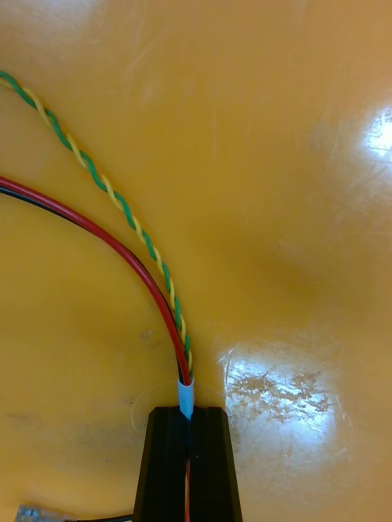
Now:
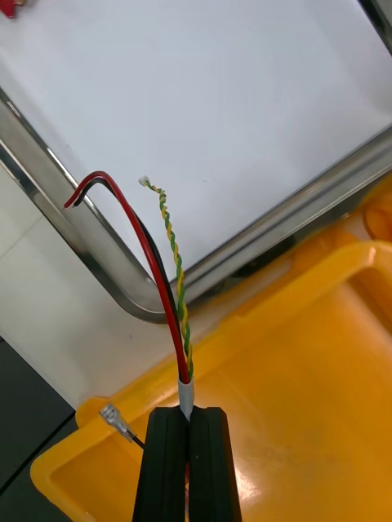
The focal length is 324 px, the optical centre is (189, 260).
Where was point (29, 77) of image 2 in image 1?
out of view
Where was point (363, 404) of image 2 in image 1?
[253, 171]
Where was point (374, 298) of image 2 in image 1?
out of view
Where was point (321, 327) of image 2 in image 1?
out of view
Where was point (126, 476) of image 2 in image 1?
out of view
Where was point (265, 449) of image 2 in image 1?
[78, 425]
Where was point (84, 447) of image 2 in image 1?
out of view
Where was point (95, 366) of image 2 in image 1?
out of view
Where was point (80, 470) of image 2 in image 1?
out of view
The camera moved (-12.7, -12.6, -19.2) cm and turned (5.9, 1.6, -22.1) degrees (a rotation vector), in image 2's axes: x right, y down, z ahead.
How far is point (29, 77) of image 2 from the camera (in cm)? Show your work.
Same point in image 1: out of view, so can't triangulate
Estimated depth ≈ 22.2 cm
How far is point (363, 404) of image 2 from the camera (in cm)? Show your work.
Same point in image 1: (253, 171)
Lens distortion: small
Corrected for the turn = (253, 171) rotated by (-5.9, -1.6, 22.1) degrees = (265, 234)
Disparity in y = 234 − 404 = -170 px
Pixels from centre = 234 − 260 = -26 px
Depth = (focal length × move down − pixels from centre × move ahead) ÷ disparity = (324 × (-12.6) − (-26) × (-19.2)) ÷ (-170) = (-4082.4 − 499.2) ÷ (-170) = -4581.6 ÷ (-170) = 27.0 cm
